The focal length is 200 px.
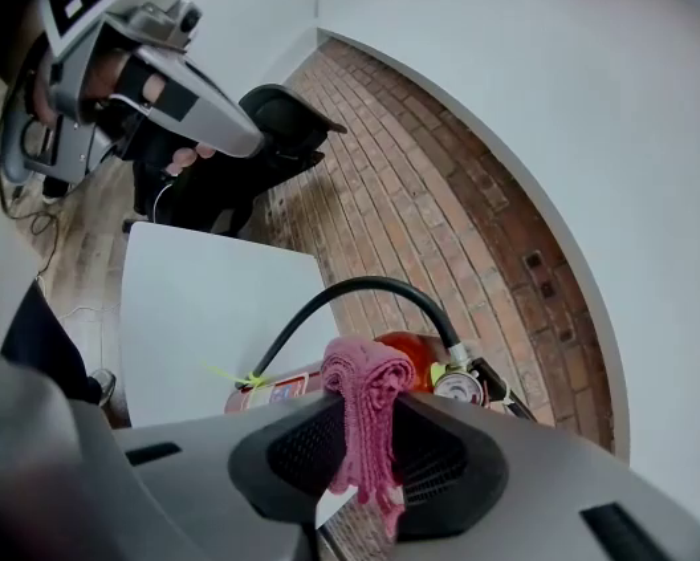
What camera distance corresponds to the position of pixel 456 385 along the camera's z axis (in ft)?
0.405

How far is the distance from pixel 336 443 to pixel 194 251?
0.558 m

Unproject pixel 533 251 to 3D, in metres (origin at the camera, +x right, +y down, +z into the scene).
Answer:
(0.437, -0.077, 0.370)

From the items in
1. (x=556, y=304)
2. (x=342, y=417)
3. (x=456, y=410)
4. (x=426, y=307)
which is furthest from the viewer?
(x=556, y=304)

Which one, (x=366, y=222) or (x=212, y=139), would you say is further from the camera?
(x=366, y=222)

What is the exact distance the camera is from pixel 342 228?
75.1cm

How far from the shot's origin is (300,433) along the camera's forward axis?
0.209ft

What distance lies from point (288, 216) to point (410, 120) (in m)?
0.697

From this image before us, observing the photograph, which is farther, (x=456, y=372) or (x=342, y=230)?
(x=342, y=230)

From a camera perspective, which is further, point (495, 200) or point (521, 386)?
point (495, 200)

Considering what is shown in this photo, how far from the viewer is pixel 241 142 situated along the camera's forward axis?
123 mm

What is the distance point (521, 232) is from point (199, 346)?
0.789 m

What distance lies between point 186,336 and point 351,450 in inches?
17.44

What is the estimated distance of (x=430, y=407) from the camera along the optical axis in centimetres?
7.4

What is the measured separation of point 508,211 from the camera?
1.353ft

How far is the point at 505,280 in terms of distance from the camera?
40.8 cm

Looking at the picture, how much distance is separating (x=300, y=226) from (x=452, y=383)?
0.908 m

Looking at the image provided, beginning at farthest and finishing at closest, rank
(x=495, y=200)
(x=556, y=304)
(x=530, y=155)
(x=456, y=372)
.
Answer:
(x=495, y=200) > (x=556, y=304) > (x=530, y=155) > (x=456, y=372)

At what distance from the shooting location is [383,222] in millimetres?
643

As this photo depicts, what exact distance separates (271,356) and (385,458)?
224mm

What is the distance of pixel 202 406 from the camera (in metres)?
0.313

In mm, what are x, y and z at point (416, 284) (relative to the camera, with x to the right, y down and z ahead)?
(191, 11, 554)

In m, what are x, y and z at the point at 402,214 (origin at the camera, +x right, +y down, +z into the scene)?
(0.162, -0.210, 0.604)
